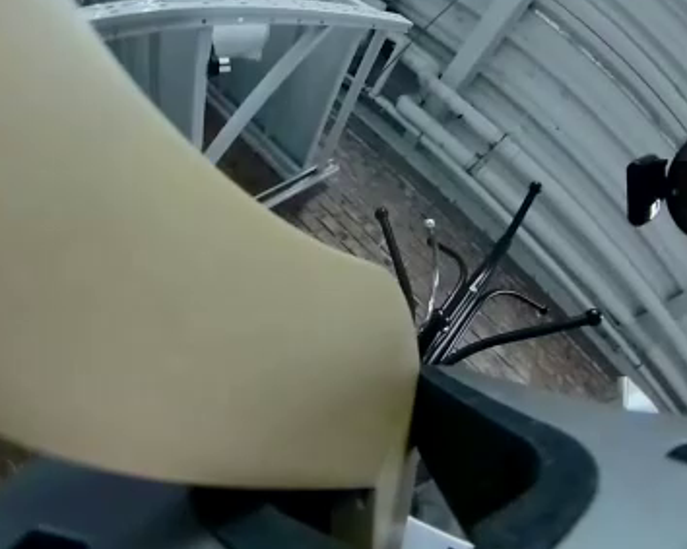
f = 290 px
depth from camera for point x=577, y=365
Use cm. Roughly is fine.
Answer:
Looks like 121 centimetres.
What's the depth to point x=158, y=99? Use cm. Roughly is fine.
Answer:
Somewhere near 53 centimetres.
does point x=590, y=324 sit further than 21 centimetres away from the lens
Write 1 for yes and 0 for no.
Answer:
1
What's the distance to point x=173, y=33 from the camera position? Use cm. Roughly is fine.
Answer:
Somewhere near 37 centimetres.
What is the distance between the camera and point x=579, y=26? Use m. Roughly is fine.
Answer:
Roughly 0.79 metres from the viewpoint.
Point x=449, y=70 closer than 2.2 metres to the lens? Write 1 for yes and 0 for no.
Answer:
1
